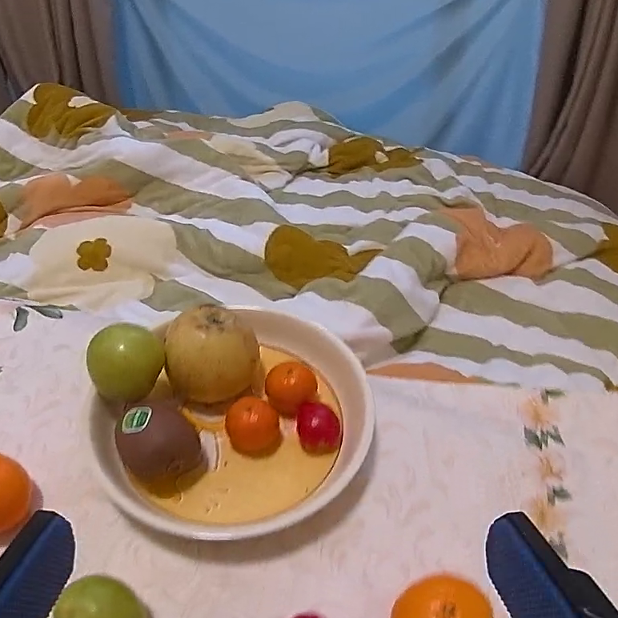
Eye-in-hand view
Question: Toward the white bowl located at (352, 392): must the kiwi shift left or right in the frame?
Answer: right

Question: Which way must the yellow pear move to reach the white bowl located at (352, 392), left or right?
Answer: right

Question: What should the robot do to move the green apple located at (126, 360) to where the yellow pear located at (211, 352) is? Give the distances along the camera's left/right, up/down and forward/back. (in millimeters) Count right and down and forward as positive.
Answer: [+56, -6, +16]

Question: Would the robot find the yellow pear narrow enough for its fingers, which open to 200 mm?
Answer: Yes.

